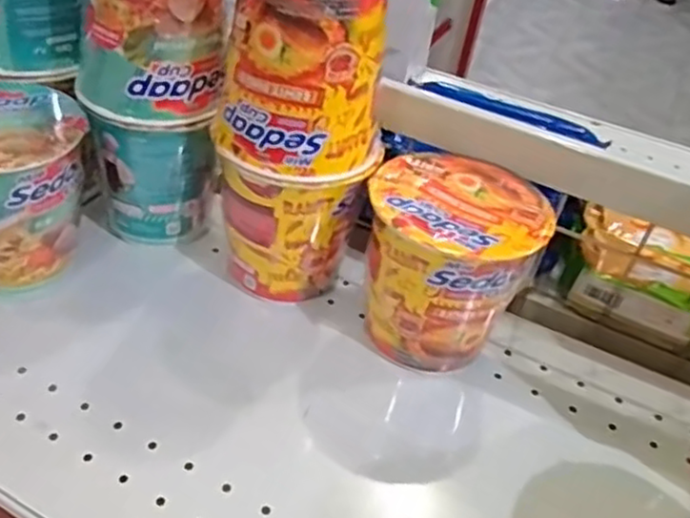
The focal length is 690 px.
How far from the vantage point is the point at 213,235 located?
533 millimetres

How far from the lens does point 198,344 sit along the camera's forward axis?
0.451 meters

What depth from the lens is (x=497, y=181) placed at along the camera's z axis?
1.443 feet

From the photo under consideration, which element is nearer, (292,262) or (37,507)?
(37,507)

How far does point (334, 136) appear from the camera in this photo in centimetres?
40.0

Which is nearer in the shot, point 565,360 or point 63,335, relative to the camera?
point 63,335

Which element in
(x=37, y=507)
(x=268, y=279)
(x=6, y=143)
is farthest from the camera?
(x=268, y=279)

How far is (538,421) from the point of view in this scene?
0.434m

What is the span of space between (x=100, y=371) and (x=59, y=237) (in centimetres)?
9.5

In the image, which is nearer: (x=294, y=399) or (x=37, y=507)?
(x=37, y=507)

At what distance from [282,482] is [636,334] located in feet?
0.899

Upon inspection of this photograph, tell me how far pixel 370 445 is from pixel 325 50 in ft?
0.739

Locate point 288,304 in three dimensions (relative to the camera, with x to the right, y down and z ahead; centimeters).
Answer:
(-4.1, 3.3, 49.1)

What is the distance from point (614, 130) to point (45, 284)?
56.7 centimetres

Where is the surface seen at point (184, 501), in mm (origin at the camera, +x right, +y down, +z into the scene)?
(-86, 129, 364)

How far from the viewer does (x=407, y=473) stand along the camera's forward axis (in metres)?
0.398

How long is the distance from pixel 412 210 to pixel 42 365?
24.5 centimetres

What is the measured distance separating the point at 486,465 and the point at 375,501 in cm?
7.1

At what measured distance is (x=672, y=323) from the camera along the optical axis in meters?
0.485

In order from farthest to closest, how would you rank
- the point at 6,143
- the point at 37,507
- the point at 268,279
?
the point at 268,279
the point at 6,143
the point at 37,507

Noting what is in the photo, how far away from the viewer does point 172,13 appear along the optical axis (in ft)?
1.316

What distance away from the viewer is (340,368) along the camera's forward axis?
17.67 inches

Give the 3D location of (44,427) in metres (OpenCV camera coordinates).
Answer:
(-0.172, 0.096, 0.385)
